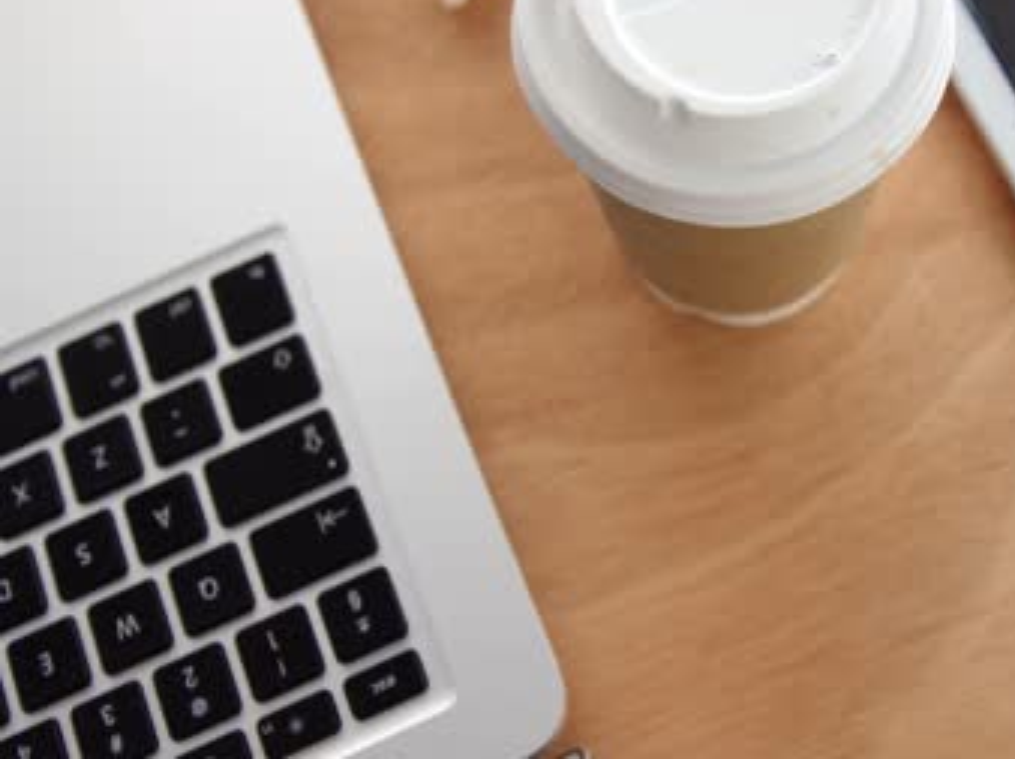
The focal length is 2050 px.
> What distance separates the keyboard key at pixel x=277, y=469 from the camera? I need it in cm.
43.2
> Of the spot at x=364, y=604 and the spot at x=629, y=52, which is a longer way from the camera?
spot at x=364, y=604
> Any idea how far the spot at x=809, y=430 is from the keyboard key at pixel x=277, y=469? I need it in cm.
11.6
